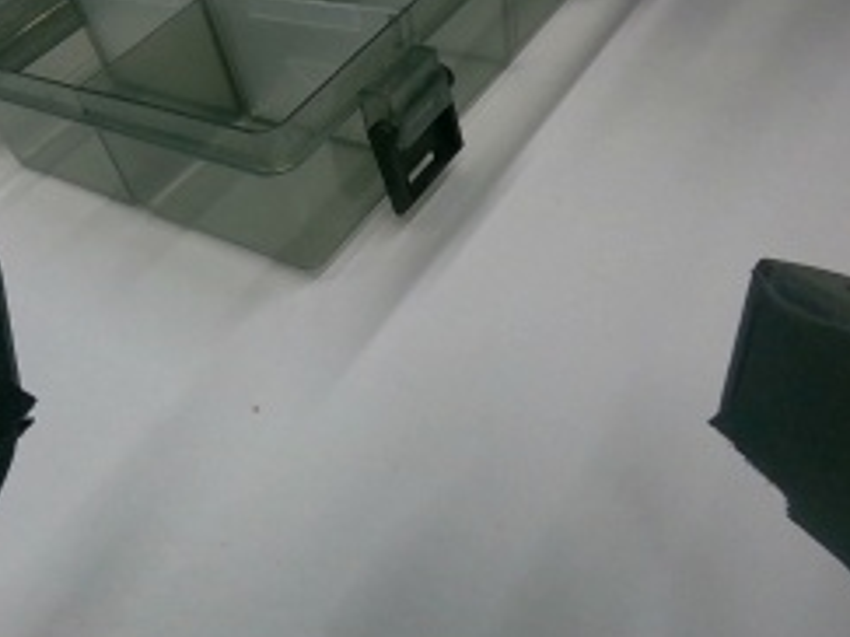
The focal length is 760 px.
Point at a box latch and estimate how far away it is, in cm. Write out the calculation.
Pixel: (407, 103)
Edges: (402, 64), (427, 188)
Size in the image = sqrt((427 - 402)^2 + (188 - 64)^2) = 126 px
Physical size ≈ 3.0 cm
Distance = focal length * physical size / size in the image = 760 * 3.0 / 126 = 18.1 cm
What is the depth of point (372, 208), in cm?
18.8
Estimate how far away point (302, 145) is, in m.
0.154
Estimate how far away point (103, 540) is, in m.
0.146
